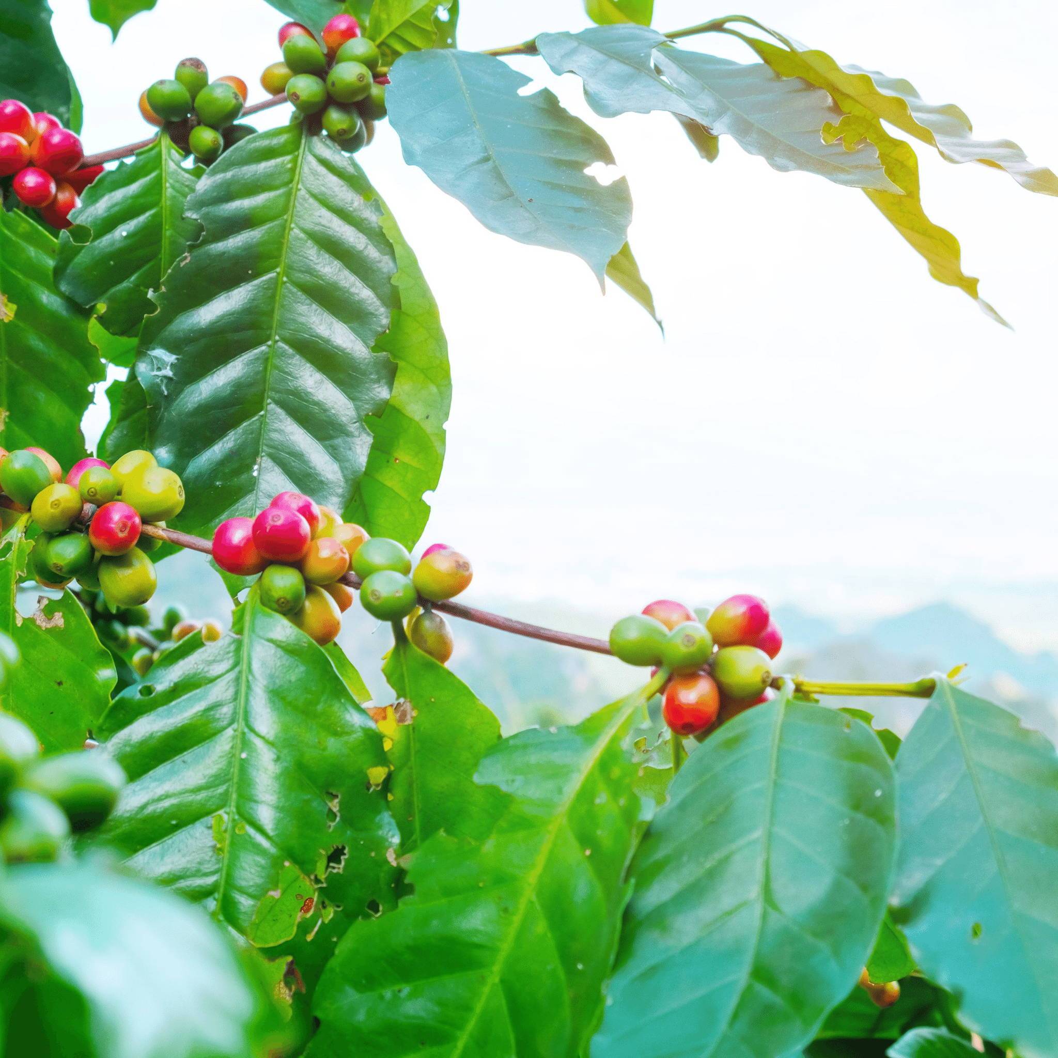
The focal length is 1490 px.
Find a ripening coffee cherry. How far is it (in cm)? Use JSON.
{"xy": [78, 785], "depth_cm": 22.8}
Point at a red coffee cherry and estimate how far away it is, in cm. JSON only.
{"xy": [738, 621], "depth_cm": 34.5}
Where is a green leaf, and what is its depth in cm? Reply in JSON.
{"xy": [270, 330], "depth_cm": 44.9}
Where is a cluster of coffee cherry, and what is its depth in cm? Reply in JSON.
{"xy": [702, 656], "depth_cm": 34.0}
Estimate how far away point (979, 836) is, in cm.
30.5
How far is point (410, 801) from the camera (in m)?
0.37
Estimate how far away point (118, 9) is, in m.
0.52
